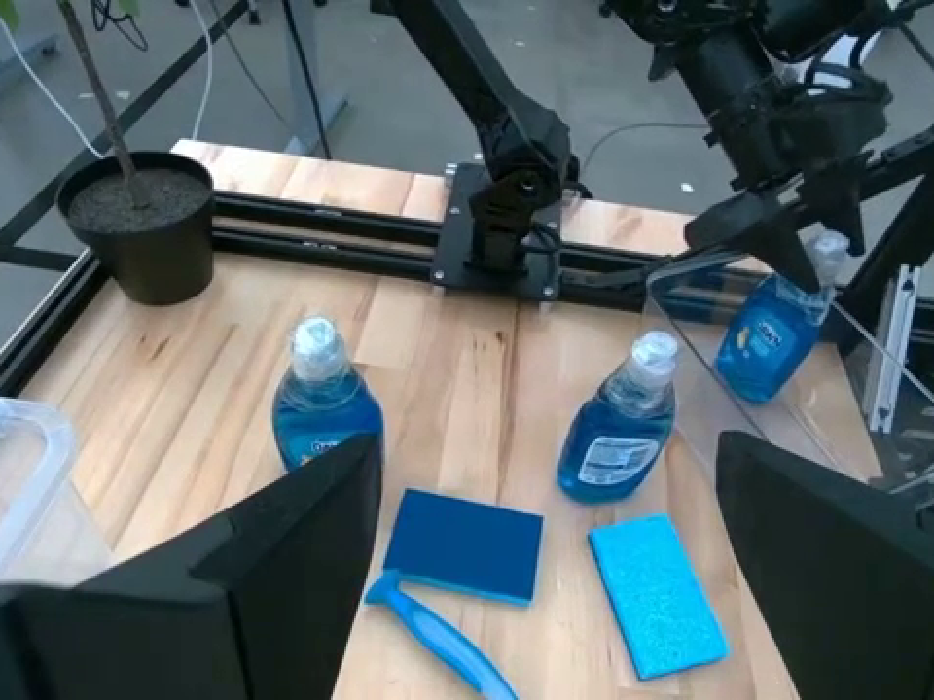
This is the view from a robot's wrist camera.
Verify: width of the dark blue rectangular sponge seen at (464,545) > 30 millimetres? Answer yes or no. Yes.
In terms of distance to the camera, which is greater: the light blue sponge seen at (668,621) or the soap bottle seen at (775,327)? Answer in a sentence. Comparing the light blue sponge seen at (668,621) with the soap bottle seen at (775,327), the object at greater depth is the soap bottle.
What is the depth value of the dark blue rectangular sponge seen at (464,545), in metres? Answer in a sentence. The camera is separated from the dark blue rectangular sponge seen at (464,545) by 0.444 metres.
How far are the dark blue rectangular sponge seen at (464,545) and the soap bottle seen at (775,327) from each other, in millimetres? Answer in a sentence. A straight line from the dark blue rectangular sponge seen at (464,545) to the soap bottle seen at (775,327) would be 308 millimetres long.
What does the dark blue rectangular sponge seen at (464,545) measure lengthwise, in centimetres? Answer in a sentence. The longest visible dimension of the dark blue rectangular sponge seen at (464,545) is 10.4 centimetres.
